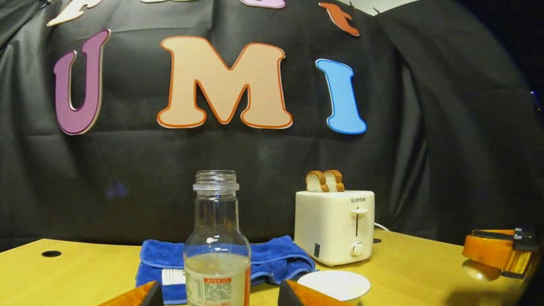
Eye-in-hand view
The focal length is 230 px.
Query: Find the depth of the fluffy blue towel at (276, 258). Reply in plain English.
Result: The camera is separated from the fluffy blue towel at (276, 258) by 37.7 cm.
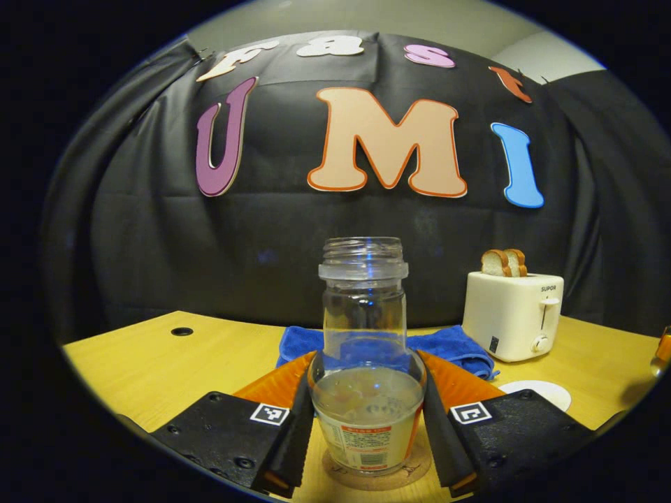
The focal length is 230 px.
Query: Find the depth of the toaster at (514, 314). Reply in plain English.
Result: The camera is separated from the toaster at (514, 314) by 24.8 cm.
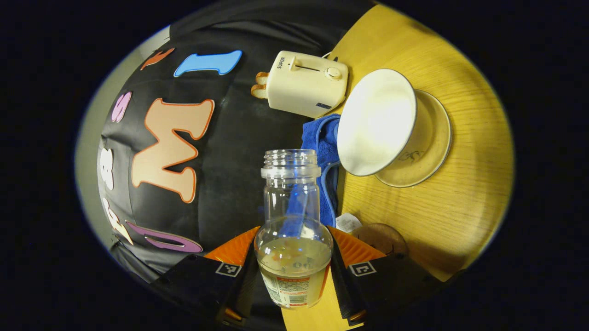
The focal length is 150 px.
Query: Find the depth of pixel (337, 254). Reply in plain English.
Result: The camera is separated from pixel (337, 254) by 8.4 cm.
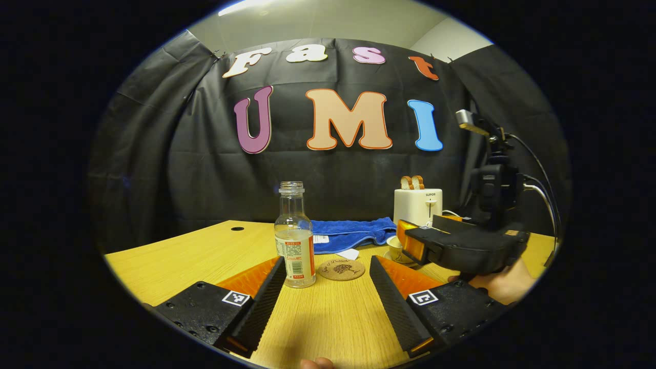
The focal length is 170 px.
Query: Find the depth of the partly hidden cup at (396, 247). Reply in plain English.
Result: The camera is separated from the partly hidden cup at (396, 247) by 29.9 cm.
